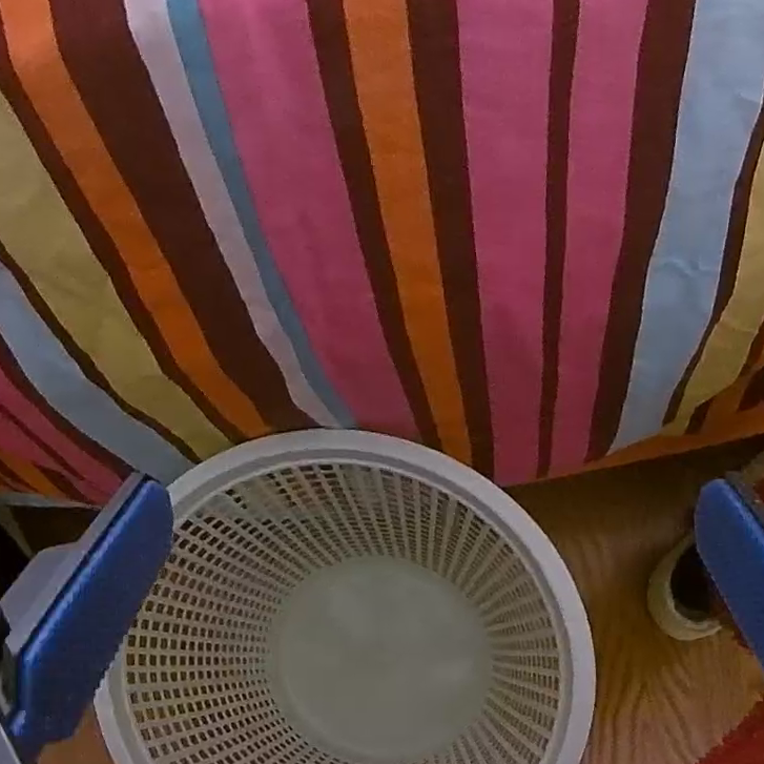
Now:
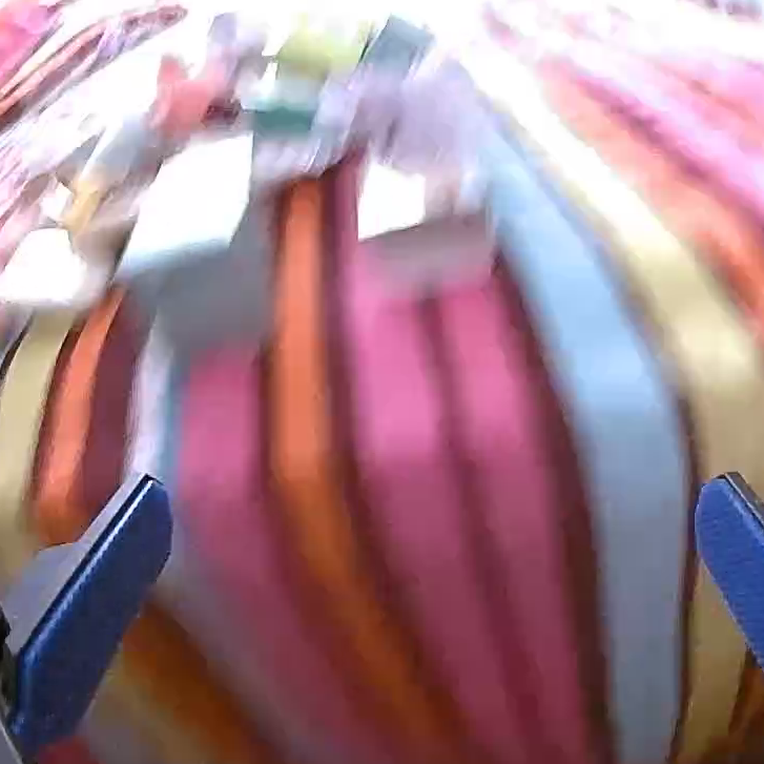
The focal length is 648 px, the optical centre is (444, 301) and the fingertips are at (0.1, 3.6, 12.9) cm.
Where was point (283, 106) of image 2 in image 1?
out of view
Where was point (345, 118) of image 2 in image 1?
out of view
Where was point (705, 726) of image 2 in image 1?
[712, 375]
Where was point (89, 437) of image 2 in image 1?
out of view
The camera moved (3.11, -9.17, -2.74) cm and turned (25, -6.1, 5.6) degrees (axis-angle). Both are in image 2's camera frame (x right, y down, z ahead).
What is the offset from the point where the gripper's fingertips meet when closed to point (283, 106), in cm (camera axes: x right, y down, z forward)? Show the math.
Match in image 1: out of view, so can't triangulate
Estimated depth ≈ 33.0 cm
Right of the camera ≈ -8.7 cm
Down from the camera ≈ -10.5 cm
Offset = (right, down, depth) - fingertips = (-8.7, -10.5, 33.0) - (0.1, 3.6, 12.9) = (-8.8, -14.1, 20.1) cm
If I closed now, would that point be between the fingertips? no
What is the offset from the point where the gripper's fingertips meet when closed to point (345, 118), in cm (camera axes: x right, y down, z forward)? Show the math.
Match in image 1: out of view, so can't triangulate
Estimated depth ≈ 35.0 cm
Right of the camera ≈ -5.6 cm
Down from the camera ≈ -10.3 cm
Offset = (right, down, depth) - fingertips = (-5.6, -10.3, 35.0) - (0.1, 3.6, 12.9) = (-5.7, -13.9, 22.1) cm
If I closed now, would that point be between the fingertips? no
